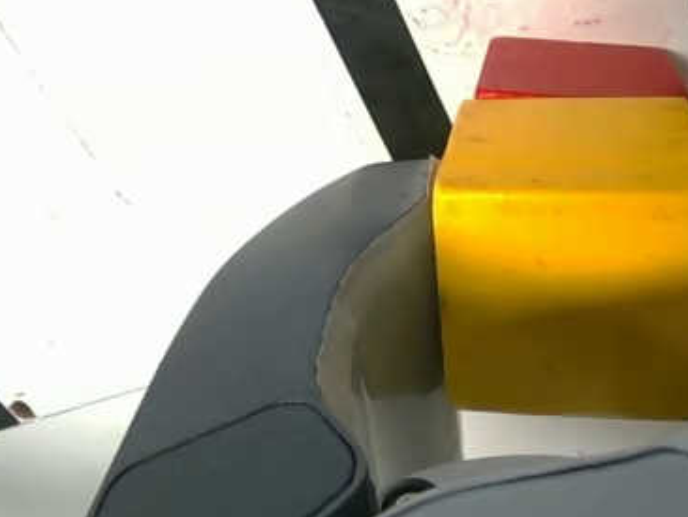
Question: What's the range from the camera to the spot at pixel x=34, y=55 (centimetres)? Reply in plain English.
Answer: The spot at pixel x=34, y=55 sits about 20 cm away.

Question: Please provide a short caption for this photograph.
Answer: Gripper beside yellow and red blocks

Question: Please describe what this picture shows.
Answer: The picture shows a dark grey gripper beside a yellow block, with a red block behind it and a black strip on a white surface.

Question: Estimate the distance from the camera to the red cube at x=581, y=68. Report lengths in centimetres. Reply in plain English.
Answer: It's roughly 14 cm from the lens.

Question: How do the spot at pixel x=149, y=514 and the spot at pixel x=587, y=188 compare, which is closer to the camera? Reply in plain English.
Answer: The spot at pixel x=149, y=514.

Question: Let me know the depth of the yellow cube at x=579, y=254. Report lengths in centimetres. Reply in plain English.
Answer: 9 cm, roughly.

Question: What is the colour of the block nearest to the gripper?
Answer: The block nearest to the gripper is yellow.

